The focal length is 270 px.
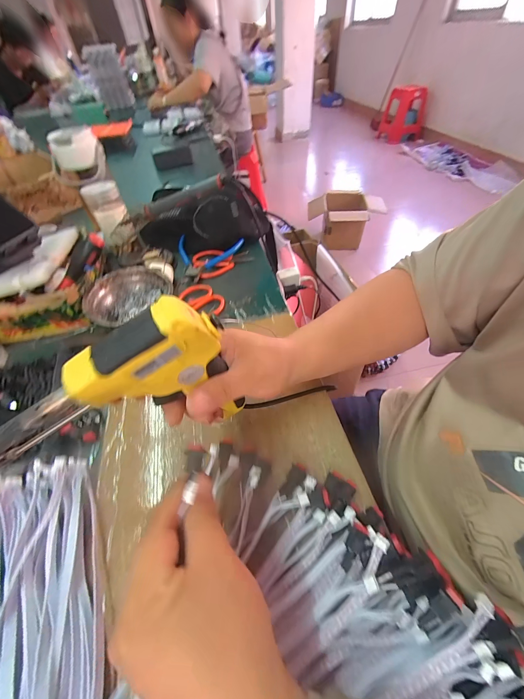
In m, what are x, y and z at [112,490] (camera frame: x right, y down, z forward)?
(-0.148, 0.140, 0.266)

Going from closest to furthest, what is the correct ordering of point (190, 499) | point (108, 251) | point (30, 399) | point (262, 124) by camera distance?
point (190, 499) < point (30, 399) < point (108, 251) < point (262, 124)

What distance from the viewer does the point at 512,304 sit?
22.5 centimetres

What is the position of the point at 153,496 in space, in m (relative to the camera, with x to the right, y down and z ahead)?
(-0.107, 0.144, 0.265)

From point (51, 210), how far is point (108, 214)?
349 millimetres

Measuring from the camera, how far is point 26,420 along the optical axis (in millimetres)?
159

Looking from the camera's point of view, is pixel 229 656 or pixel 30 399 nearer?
pixel 229 656

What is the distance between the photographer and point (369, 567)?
7.75 inches

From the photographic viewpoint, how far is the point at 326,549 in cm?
22.2

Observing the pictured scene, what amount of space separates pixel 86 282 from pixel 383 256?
6.383ft

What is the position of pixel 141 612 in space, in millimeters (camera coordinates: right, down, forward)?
(-58, 128, 131)

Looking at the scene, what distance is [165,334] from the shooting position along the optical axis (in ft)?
0.510

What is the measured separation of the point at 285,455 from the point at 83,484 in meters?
0.202

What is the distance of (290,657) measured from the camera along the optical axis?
7.19 inches

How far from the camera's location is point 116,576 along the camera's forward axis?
22.4 cm

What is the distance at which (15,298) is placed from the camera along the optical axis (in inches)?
14.65

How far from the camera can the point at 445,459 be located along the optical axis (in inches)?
10.23

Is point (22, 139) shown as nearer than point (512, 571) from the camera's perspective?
No

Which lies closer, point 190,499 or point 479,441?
point 190,499

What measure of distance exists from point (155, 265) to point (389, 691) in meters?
0.535

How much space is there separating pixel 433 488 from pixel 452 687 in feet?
0.426

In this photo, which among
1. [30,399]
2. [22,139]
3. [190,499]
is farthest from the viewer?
[22,139]

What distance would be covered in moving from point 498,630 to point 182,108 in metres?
1.878
